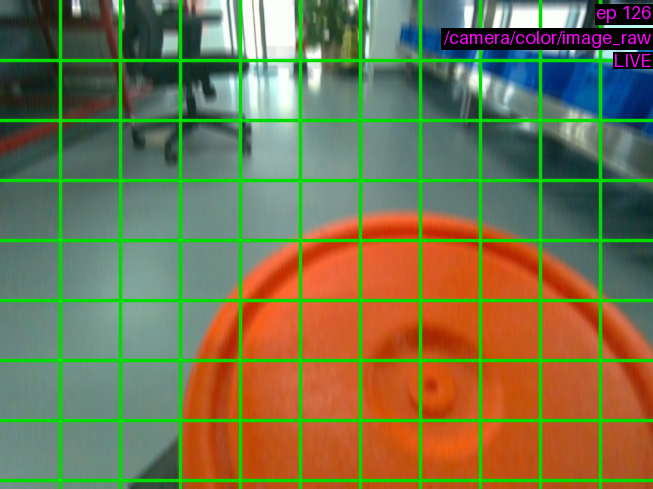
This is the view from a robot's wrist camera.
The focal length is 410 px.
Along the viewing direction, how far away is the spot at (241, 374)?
81mm
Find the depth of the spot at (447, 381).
77mm
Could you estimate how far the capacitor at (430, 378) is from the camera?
77mm
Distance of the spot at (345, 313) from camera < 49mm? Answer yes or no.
no
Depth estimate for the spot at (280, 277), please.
91mm
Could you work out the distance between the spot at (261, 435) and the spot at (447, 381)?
36mm
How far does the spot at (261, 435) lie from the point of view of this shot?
74mm
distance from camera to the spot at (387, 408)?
76mm
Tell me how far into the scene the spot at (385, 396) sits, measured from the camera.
77mm
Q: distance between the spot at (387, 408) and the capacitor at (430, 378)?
10mm
